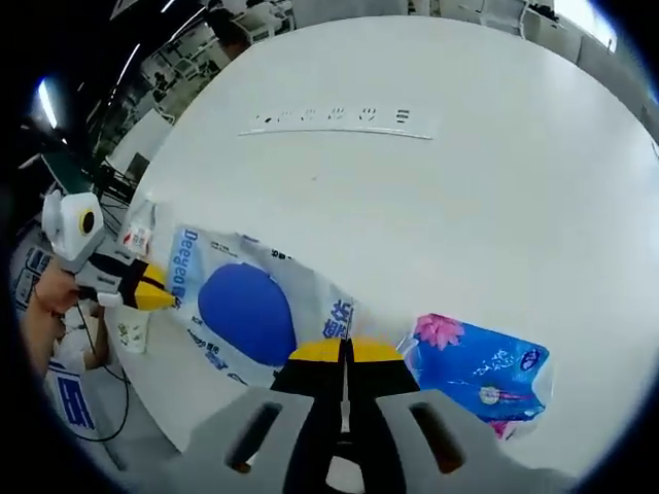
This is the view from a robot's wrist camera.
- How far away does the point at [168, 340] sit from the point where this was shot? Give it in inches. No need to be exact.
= 8
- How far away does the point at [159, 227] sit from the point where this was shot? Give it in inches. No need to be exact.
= 12
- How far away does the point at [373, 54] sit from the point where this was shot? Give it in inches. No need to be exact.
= 11
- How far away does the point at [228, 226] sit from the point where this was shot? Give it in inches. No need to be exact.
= 9
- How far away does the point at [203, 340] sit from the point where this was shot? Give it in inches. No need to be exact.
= 7
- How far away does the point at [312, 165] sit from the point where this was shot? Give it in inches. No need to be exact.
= 9
